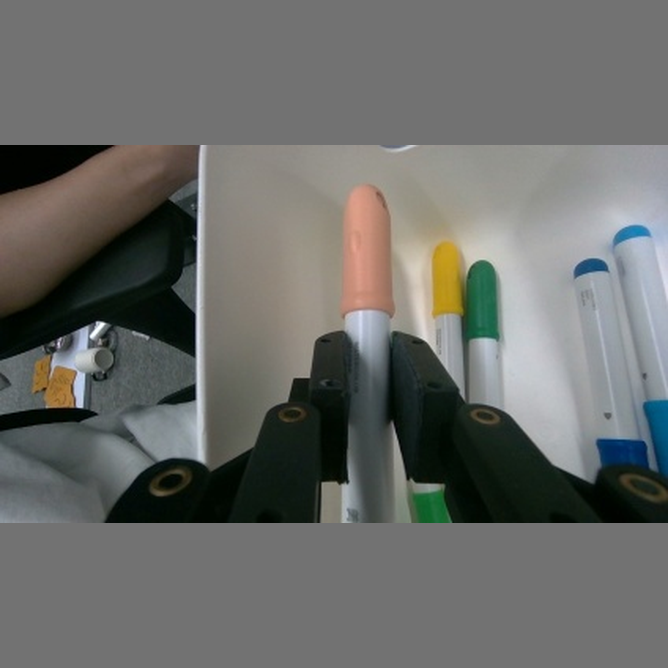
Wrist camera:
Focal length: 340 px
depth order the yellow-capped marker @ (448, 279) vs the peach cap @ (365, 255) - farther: yellow-capped marker
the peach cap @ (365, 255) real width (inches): 0.6
